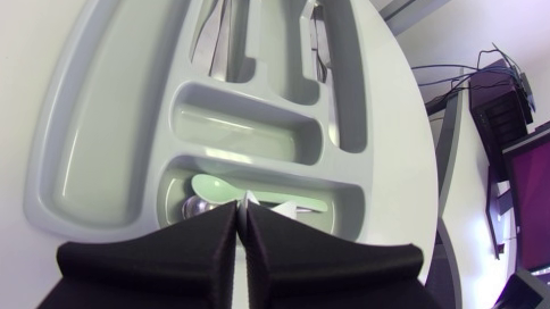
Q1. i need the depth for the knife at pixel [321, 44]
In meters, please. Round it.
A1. 0.31

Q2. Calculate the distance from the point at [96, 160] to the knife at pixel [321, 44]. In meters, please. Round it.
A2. 0.29

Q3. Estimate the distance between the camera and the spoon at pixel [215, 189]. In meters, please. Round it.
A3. 0.19

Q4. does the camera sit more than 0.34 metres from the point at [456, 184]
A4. Yes

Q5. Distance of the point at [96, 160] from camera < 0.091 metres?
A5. No

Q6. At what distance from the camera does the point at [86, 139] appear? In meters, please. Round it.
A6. 0.16

